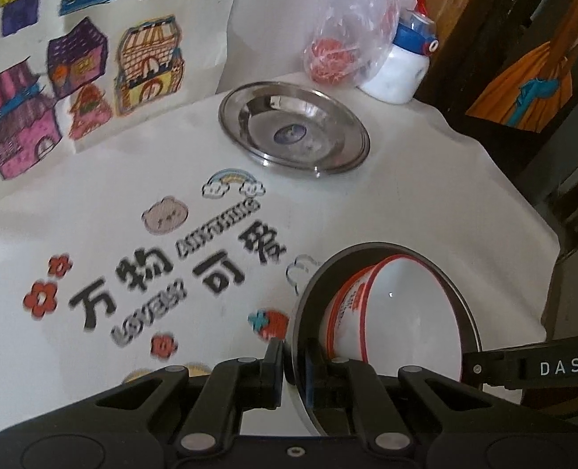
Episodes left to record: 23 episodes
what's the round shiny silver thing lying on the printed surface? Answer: A shallow metal plate or dish
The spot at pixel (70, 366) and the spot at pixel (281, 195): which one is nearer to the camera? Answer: The spot at pixel (70, 366)
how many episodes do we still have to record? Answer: There are 23 episodes left to record.
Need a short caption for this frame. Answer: Gripper over a cartoon-print table covering
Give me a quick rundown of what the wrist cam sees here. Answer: A white surface printed with cartoon pictures and lettering fills most of the view, with a round metal dish toward the back. A dark-rimmed round container with a white and red piece inside sits close to the camera, near the black gripper parts. A clear plastic bag and a white bottle with a blue cap are at the far edge.
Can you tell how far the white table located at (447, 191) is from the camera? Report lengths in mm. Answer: 395mm
